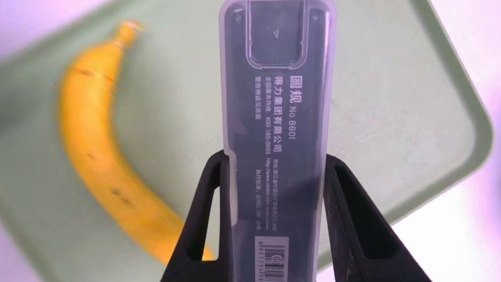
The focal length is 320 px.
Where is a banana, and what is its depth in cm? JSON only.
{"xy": [147, 220], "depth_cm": 22.3}
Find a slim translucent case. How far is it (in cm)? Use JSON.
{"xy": [277, 27], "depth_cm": 12.2}
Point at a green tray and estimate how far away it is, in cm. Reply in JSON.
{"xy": [411, 133], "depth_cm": 27.3}
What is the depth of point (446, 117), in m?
0.275
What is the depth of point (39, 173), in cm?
24.8
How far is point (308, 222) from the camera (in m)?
0.148
